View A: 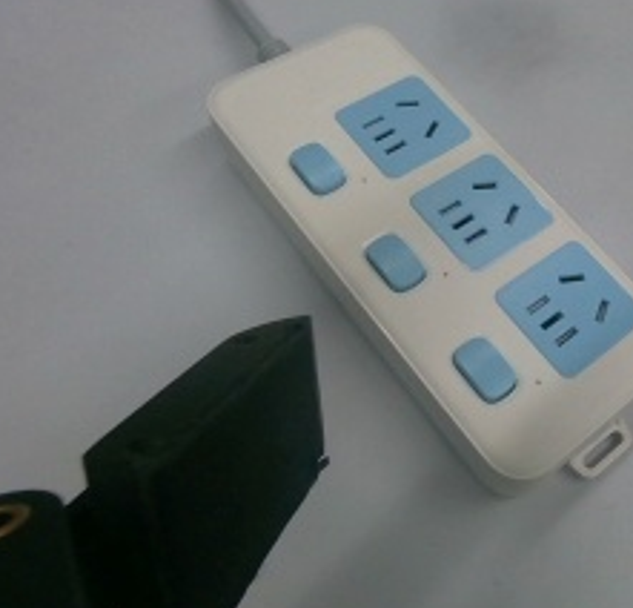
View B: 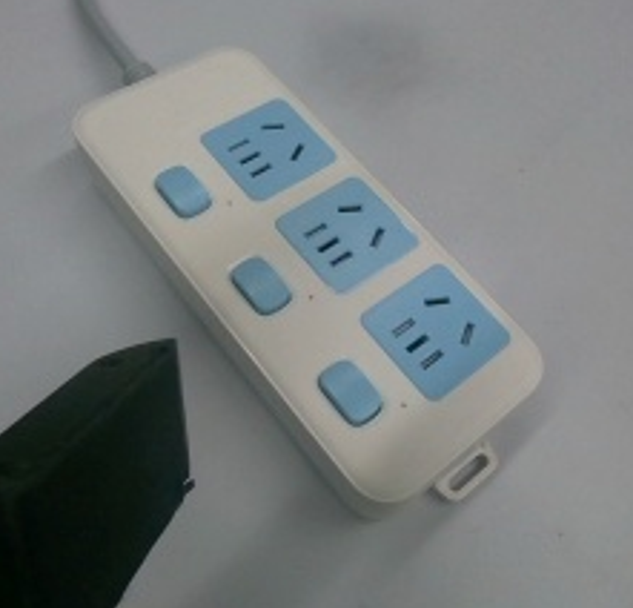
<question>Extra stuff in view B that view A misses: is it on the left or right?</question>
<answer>Right.</answer>
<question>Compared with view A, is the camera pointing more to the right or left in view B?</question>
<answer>Right.</answer>
